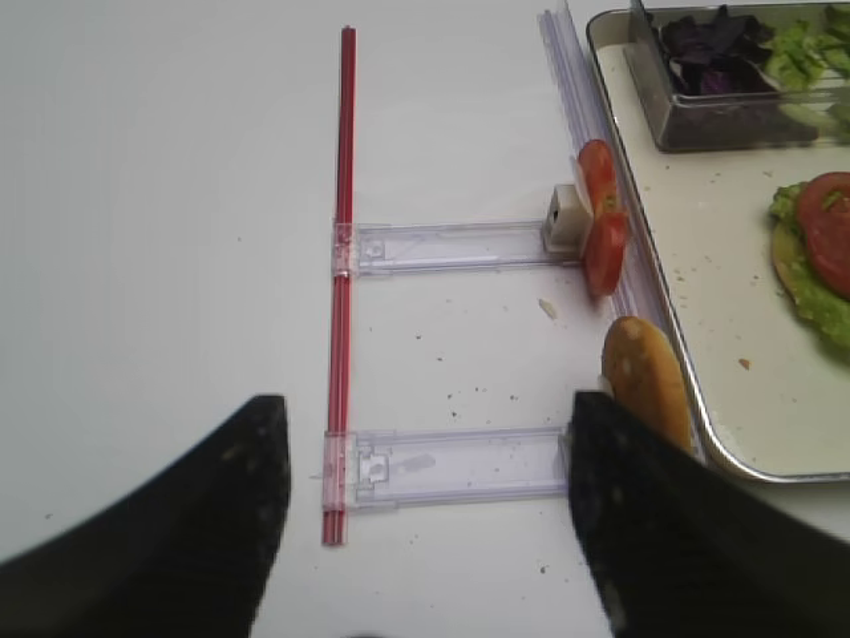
What lateral and vertical jog brings the TCP onto the line toward the tray at (744, 459)? Roughly is fine. Write numbers in words. -> Right sixteen centimetres / down thirteen centimetres
Euclidean distance, fingertips → the red strip at (343, 266)? Roughly is fine. Write numbers in words. -> Twenty-nine centimetres
Please check if the fingers are aligned to the spare tomato slices at (600, 217) within 4.2 centimetres. (Y/N) -> N
